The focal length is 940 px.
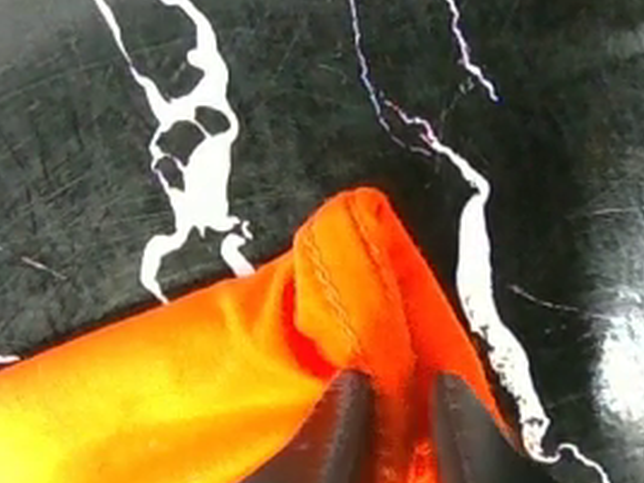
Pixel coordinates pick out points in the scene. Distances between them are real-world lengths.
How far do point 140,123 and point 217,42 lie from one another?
20 mm

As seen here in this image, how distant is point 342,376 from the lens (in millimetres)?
148

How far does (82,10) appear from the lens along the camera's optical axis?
16.6 cm

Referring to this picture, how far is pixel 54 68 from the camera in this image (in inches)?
6.61

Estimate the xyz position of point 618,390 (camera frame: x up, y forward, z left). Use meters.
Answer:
(-0.026, 0.157, -0.051)

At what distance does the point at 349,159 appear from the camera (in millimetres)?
160

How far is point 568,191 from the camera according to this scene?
6.08 inches

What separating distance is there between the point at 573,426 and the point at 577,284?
0.025 meters

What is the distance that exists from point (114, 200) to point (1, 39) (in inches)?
1.32

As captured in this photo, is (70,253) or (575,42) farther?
(70,253)

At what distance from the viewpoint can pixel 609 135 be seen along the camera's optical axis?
0.152 m

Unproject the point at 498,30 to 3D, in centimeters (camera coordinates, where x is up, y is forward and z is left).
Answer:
(3.4, 15.3, -2.9)

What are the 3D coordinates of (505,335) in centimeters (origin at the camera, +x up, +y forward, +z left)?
(-1.6, 16.0, -3.2)

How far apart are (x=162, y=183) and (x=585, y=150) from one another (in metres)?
0.072

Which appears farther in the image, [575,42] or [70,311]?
[70,311]

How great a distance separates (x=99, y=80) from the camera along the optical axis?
167 millimetres

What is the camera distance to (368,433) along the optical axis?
0.446 ft

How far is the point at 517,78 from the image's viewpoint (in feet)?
0.504
